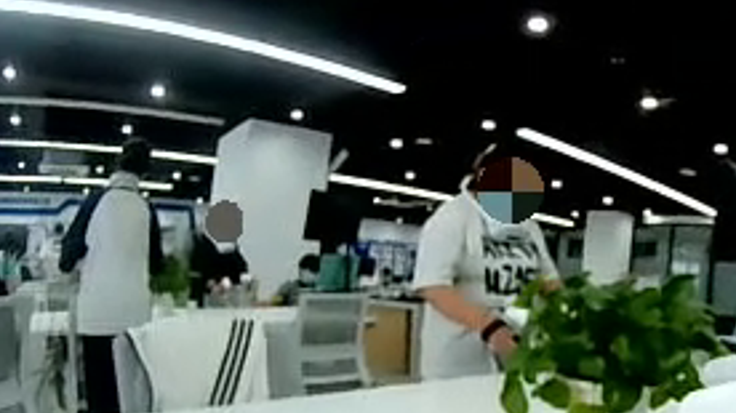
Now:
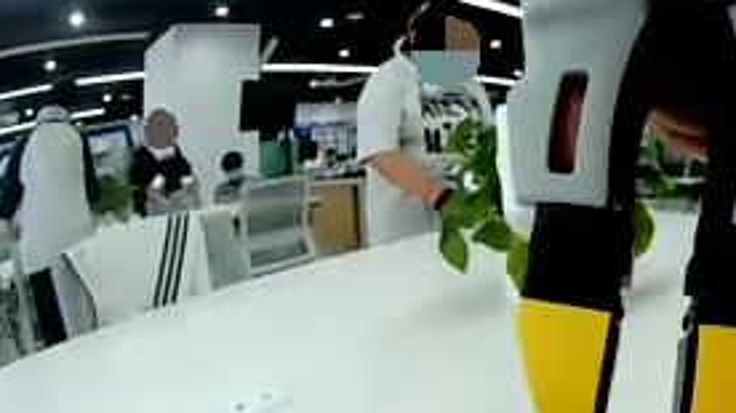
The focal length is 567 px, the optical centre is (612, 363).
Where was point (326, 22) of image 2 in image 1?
[396, 143]
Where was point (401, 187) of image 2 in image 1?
[459, 325]
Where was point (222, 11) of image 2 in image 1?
[297, 115]
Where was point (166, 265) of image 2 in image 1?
[227, 365]
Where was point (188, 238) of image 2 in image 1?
[250, 345]
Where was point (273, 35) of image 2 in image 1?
[343, 148]
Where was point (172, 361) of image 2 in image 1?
out of view
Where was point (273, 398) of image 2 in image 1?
out of view
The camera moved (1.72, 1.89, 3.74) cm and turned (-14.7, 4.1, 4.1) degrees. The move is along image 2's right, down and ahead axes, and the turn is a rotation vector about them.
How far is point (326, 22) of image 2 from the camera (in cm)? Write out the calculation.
In image 1: (396, 143)
Lens distortion: too large to triangulate
Depth by eye ≈ 403.0 cm
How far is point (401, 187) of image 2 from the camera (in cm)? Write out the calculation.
In image 1: (459, 325)
Lens distortion: too large to triangulate
Depth by eye ≈ 140.9 cm
